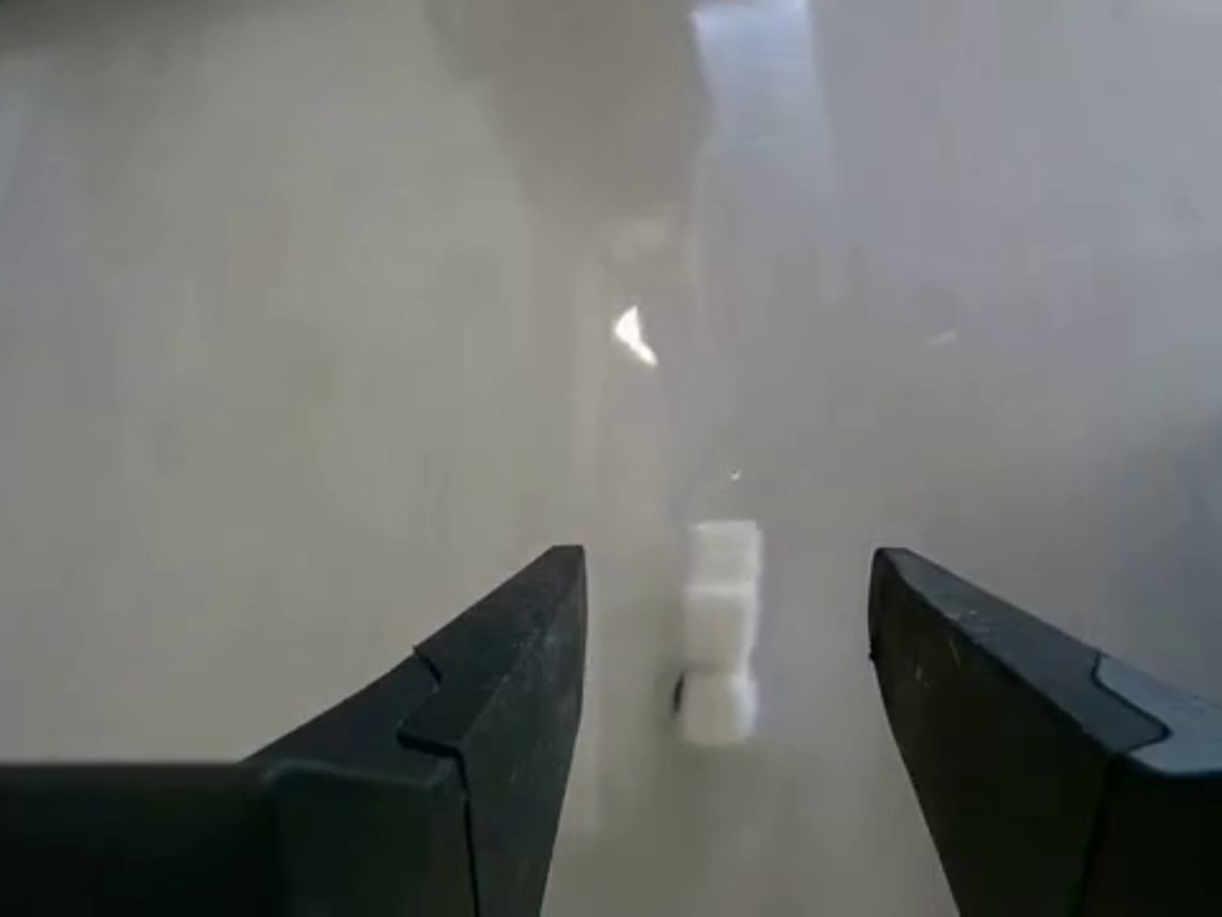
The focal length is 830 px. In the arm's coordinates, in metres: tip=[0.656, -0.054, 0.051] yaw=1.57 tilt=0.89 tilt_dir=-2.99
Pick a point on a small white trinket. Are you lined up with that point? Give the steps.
Small white trinket: at (721, 627)
Going straight down, the gripper lands at: (772, 667)
Offset right in the picture ≈ -0.009 m
Offset up in the picture ≈ 0.008 m
Picture right, in the arm's axes = (cos(yaw), sin(yaw)) = (cos(1.57), sin(1.57)) = (0.001, 1.000)
Picture up, in the arm's axes = (-sin(yaw), cos(yaw)) = (-1.000, 0.001)
Move = offset right · picture right + offset up · picture up = -0.009 · (0.001, 1.000) + 0.008 · (-1.000, 0.001) = (-0.008, -0.009) m
New position = tip + move = (0.656, -0.054) + (-0.008, -0.009) = (0.648, -0.063) m
Length of the move = √((-0.008)² + (-0.009)²) = 0.012 m
Lined up (within 0.02 m)? 0.012 < 0.02, so yes
